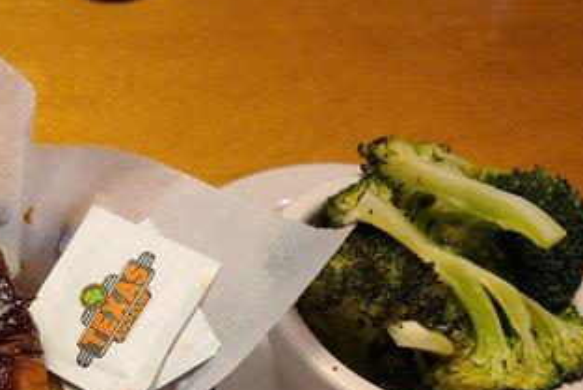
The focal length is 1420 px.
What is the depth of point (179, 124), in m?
0.626
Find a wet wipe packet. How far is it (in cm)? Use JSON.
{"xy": [123, 308], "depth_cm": 48.8}
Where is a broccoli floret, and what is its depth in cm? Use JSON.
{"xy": [492, 217], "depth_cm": 47.7}
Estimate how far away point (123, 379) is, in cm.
47.6
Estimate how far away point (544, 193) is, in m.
0.484
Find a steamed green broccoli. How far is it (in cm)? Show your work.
Pixel: (492, 316)
Opposite edges: (339, 193), (559, 383)
Size in the image = √((559 − 339)² + (383 − 193)²) = 291 px
Actual size ≈ 9.5 cm
Depth = focal length × actual size ÷ size in the image = 1420 × 9.5 ÷ 291 = 46.4 cm
